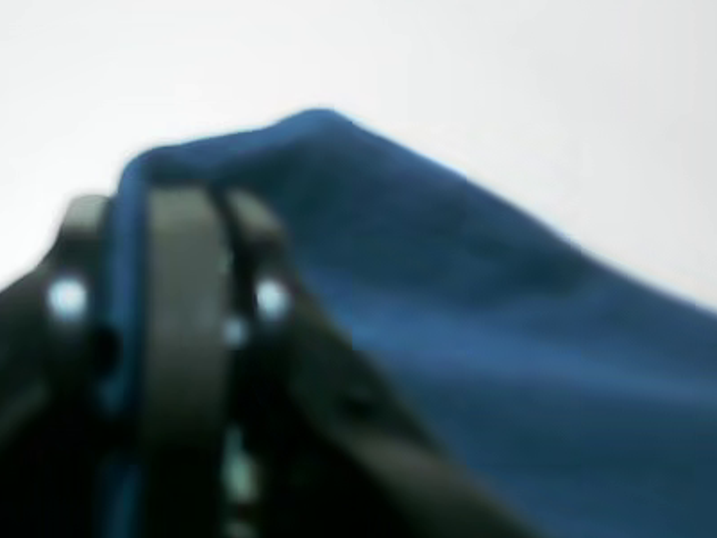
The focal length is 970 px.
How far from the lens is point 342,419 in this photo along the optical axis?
8.7 centimetres

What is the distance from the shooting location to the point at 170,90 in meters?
0.22

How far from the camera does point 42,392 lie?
0.09 m

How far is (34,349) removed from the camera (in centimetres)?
9.0

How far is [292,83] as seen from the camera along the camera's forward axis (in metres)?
0.23

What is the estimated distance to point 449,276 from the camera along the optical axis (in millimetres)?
196

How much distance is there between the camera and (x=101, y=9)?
0.756ft

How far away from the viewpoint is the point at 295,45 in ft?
0.76

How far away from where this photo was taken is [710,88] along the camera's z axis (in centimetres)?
24.2
